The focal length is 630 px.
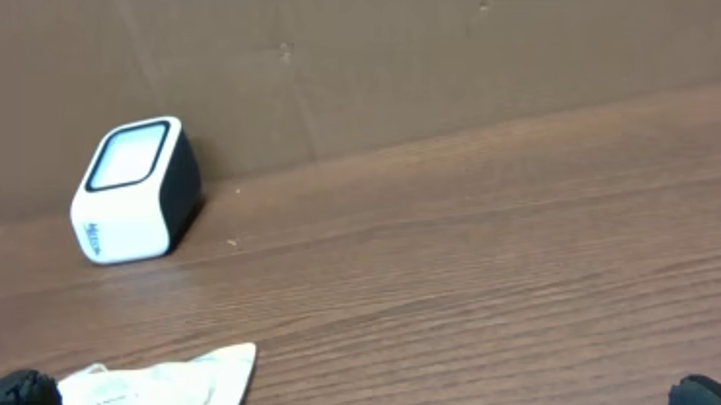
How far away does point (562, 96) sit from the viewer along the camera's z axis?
59.3 centimetres

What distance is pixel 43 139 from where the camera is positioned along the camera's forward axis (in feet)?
2.291

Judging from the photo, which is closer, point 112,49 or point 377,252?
point 377,252

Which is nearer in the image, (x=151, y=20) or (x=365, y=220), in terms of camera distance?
(x=365, y=220)

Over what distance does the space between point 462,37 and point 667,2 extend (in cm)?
17.9

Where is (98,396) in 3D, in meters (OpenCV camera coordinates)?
(-0.147, 0.109, 0.360)

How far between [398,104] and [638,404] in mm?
383

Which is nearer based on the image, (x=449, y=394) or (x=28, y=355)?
(x=449, y=394)

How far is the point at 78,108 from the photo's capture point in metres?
0.671

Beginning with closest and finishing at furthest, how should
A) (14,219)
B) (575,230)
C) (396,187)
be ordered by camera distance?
(575,230) → (396,187) → (14,219)

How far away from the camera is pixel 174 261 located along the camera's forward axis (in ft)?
1.796

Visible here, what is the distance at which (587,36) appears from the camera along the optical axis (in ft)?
1.847

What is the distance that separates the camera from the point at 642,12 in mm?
546

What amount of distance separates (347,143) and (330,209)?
0.378 feet

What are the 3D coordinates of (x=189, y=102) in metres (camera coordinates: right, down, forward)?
(-0.175, -0.104, 0.648)

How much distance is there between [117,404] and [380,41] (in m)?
0.386

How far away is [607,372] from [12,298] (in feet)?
1.640

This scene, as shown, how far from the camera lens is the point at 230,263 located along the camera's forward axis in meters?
0.517

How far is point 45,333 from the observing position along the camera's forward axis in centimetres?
50.2

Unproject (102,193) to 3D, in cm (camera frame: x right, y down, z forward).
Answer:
(-22.6, -0.8, 55.7)

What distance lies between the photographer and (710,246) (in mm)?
379

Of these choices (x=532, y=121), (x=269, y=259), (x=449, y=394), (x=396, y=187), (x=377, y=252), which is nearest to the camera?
(x=449, y=394)

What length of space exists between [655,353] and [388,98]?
367 mm
